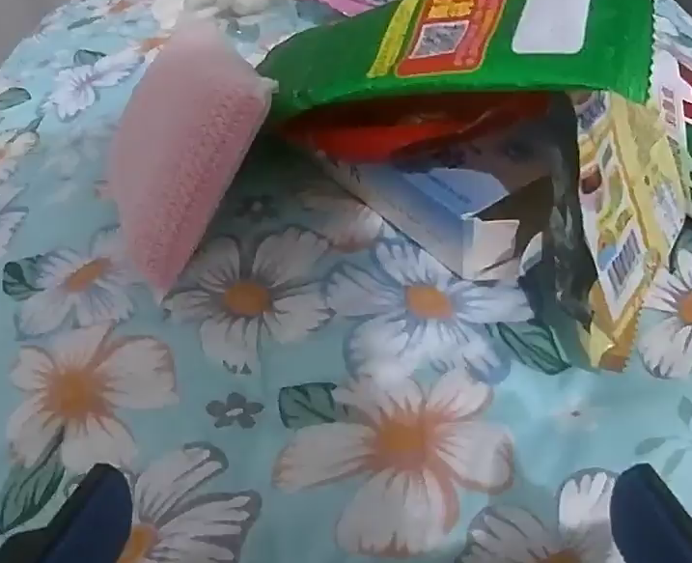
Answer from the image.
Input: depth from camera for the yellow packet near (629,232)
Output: about 0.181 m
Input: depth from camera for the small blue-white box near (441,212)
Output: about 0.208 m
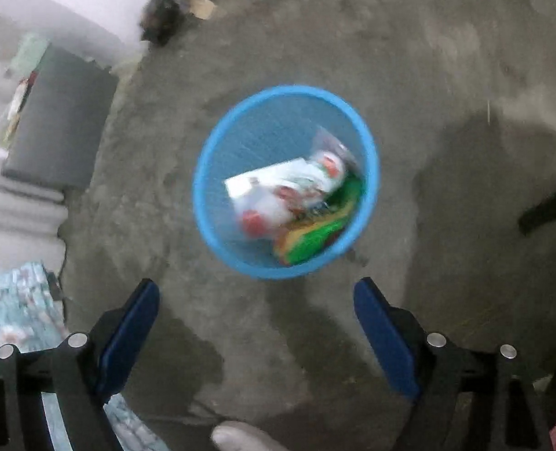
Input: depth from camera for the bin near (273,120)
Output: about 0.400 m
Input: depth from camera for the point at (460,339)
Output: about 0.389 m
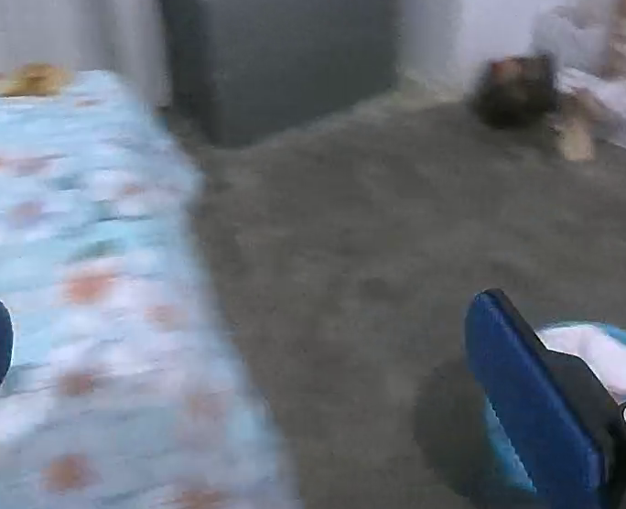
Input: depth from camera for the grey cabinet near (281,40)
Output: about 1.214 m
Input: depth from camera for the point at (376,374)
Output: about 0.850 m
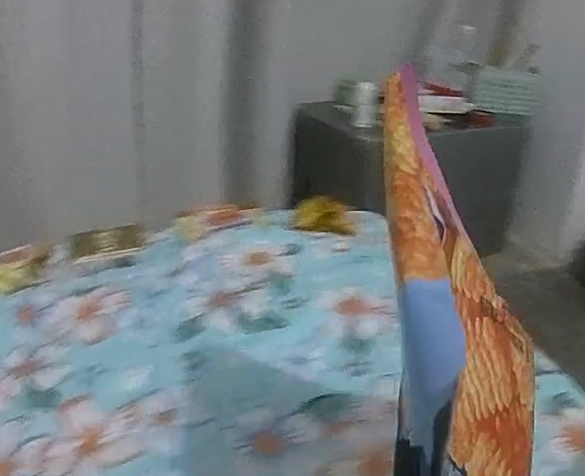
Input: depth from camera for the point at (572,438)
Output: about 0.299 m
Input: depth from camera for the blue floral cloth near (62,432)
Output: about 0.311 m
